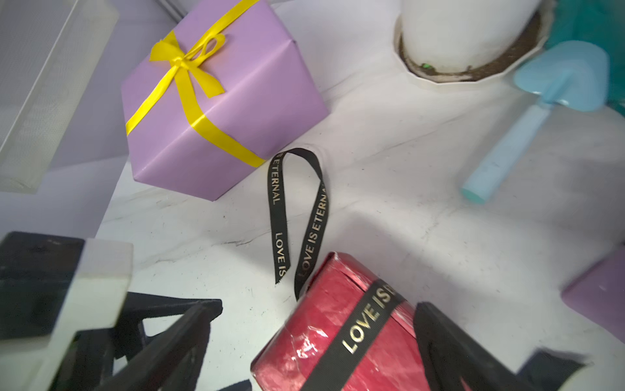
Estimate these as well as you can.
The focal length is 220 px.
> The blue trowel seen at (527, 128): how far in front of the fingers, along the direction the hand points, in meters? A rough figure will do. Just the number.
0.16
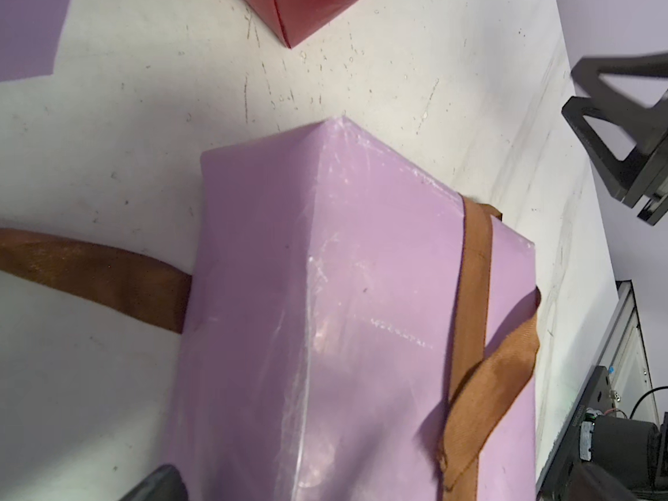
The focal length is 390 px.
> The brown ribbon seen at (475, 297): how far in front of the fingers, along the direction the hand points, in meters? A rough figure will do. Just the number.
0.06
